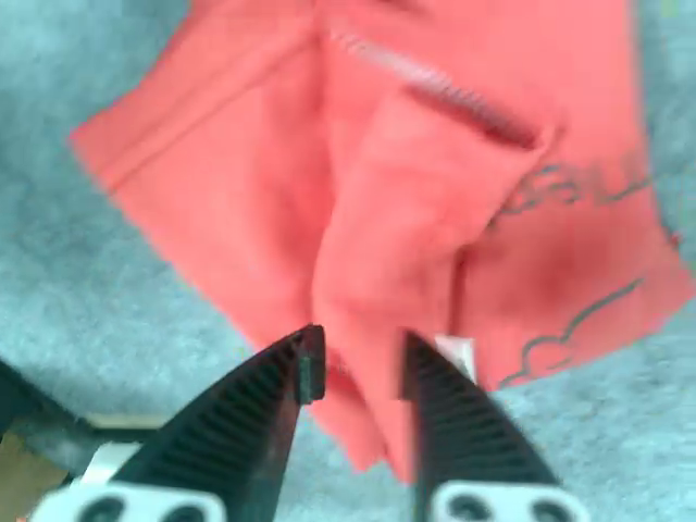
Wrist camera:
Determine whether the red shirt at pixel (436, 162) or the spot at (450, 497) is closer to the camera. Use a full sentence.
Between the red shirt at pixel (436, 162) and the spot at (450, 497), the one more in the foreground is the spot at (450, 497).
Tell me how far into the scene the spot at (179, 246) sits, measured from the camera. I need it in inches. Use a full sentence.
The depth of the spot at (179, 246) is 7.3 inches.
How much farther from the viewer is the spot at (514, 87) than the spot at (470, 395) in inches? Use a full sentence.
Along the viewing axis, the spot at (514, 87) lies beyond the spot at (470, 395) by 1.9 inches.
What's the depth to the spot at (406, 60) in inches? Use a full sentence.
The depth of the spot at (406, 60) is 5.9 inches.
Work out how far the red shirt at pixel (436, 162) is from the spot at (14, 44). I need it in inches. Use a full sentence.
Measured point to point, the red shirt at pixel (436, 162) and the spot at (14, 44) are 5.6 inches apart.
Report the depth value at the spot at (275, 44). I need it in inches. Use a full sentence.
In camera coordinates, the spot at (275, 44) has a depth of 5.9 inches.
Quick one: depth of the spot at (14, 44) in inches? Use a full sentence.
The z-distance from the camera to the spot at (14, 44) is 6.2 inches.
